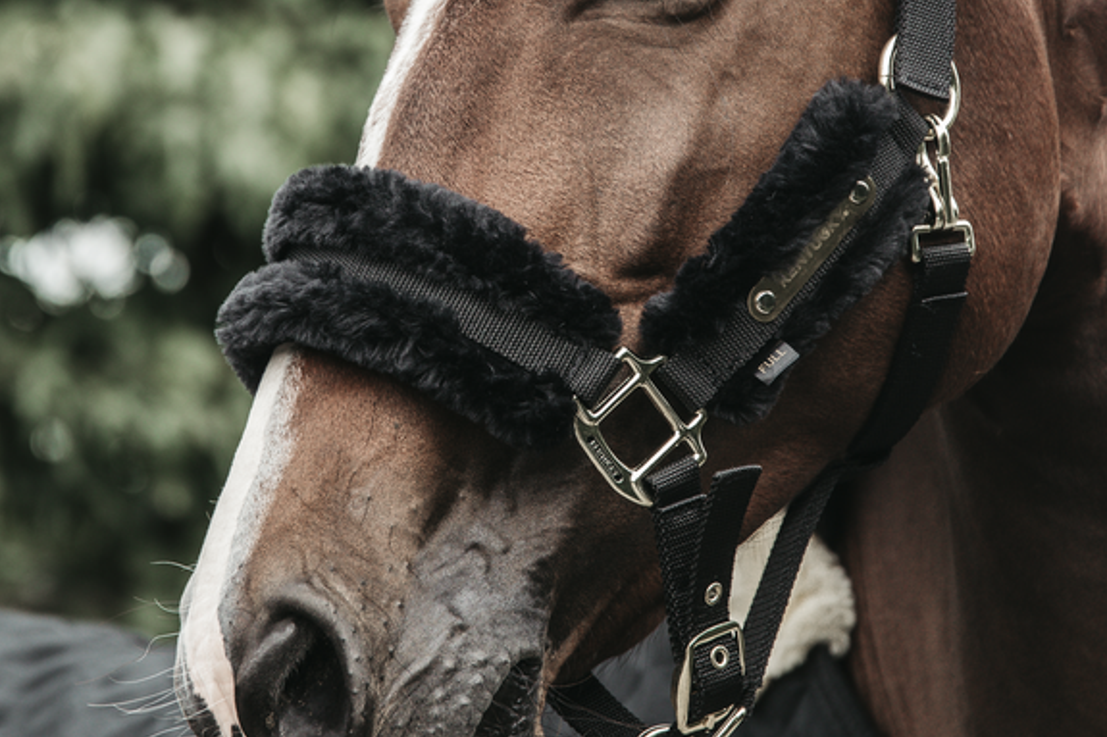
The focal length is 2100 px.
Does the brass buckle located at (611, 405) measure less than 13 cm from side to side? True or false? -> True
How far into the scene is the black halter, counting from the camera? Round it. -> 89 cm
